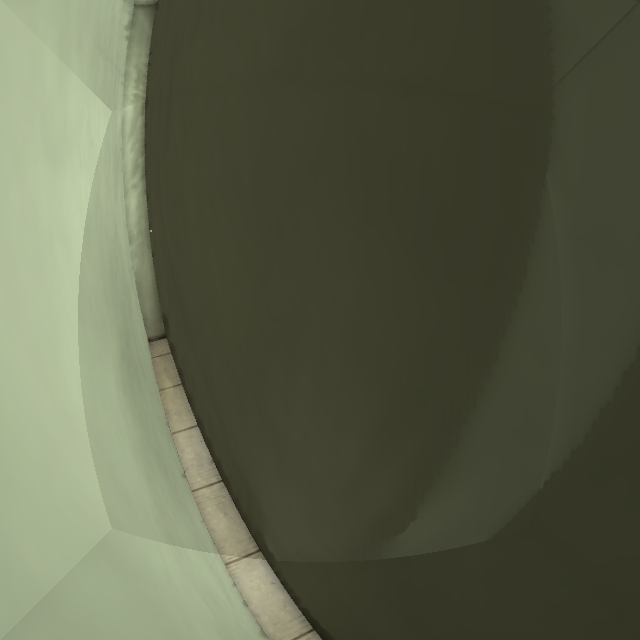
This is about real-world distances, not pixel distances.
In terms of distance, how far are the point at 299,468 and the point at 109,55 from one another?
2.963ft

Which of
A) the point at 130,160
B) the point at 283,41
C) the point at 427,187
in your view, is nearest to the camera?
the point at 427,187

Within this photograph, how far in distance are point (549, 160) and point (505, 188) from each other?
17mm

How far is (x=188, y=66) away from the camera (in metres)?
0.359

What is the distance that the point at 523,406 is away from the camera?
0.085 metres

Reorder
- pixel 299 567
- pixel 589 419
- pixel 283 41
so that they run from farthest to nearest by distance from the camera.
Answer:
1. pixel 299 567
2. pixel 283 41
3. pixel 589 419

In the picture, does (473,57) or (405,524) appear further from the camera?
(405,524)

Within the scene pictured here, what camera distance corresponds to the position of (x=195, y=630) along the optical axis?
0.140 m

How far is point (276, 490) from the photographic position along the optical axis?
394 mm

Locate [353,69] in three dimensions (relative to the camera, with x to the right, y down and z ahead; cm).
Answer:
(1.5, -11.5, 10.8)

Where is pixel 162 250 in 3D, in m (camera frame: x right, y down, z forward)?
(-0.609, -0.269, 1.065)

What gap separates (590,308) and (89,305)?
37.6 cm

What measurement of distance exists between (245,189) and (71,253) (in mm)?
170

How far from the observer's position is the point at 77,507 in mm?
93

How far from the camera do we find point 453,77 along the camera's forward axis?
2.92 inches

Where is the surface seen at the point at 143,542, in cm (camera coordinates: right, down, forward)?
(-13.4, 16.9, 16.4)

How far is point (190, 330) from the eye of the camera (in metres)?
0.733

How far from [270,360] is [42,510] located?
219 millimetres

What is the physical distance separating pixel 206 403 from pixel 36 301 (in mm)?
773

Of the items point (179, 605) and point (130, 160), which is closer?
point (179, 605)

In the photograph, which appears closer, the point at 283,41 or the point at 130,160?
the point at 283,41

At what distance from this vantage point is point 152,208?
1.302m

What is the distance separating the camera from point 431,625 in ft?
0.476
